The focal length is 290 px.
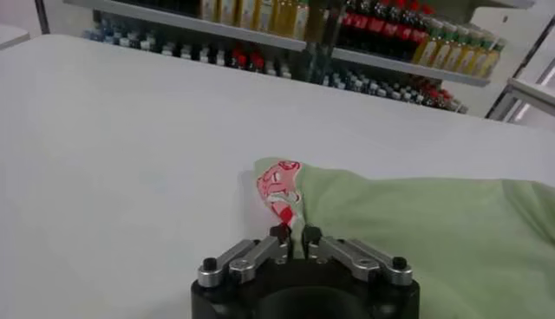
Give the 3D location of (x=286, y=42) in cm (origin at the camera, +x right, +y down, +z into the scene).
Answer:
(3.6, -48.4, 114.2)

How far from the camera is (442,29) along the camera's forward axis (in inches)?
49.35

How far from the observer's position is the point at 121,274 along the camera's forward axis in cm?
17.9

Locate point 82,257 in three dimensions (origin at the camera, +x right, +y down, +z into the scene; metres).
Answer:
(-0.125, 0.060, 0.182)

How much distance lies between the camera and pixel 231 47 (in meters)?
1.324

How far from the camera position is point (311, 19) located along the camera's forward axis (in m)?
1.126

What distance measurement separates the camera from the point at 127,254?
190 millimetres

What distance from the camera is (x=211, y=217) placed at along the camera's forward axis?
0.232 metres

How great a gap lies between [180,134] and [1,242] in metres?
0.172

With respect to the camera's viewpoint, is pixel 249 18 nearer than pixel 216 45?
Yes

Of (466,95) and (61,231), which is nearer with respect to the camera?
(61,231)

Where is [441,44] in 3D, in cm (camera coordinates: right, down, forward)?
(74.0, -53.8, 127.9)

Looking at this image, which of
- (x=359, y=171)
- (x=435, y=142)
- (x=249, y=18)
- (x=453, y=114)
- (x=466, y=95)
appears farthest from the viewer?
(x=466, y=95)

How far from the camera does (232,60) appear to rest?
125.3 centimetres

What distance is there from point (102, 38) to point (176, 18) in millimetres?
343

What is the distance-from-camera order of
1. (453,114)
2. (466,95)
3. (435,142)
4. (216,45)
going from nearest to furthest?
(435,142)
(453,114)
(216,45)
(466,95)

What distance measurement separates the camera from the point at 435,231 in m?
0.267

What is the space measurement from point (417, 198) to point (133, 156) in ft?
0.949

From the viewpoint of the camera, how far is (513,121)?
232.8 cm

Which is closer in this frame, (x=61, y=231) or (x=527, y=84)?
(x=61, y=231)

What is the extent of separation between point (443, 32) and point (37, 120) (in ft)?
4.889

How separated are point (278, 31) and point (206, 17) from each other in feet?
0.927

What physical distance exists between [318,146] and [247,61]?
99.3 cm
